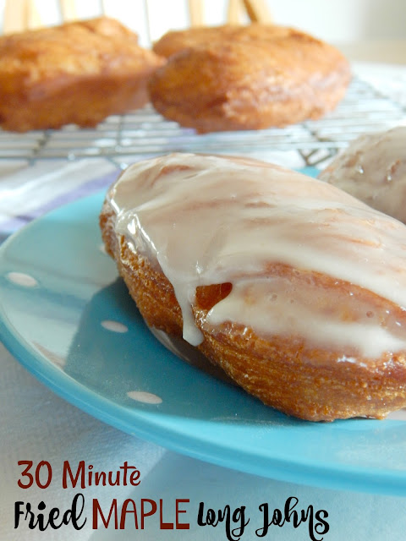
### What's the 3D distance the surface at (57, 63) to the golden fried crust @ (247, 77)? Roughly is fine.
Around 10 centimetres

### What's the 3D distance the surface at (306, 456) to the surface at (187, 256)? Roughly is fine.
Around 7 centimetres

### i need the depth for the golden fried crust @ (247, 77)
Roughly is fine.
Around 49 centimetres

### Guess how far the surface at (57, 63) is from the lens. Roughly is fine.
Around 51 centimetres

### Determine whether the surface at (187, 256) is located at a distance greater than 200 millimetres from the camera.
Yes

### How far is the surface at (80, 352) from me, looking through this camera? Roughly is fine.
Around 32 centimetres

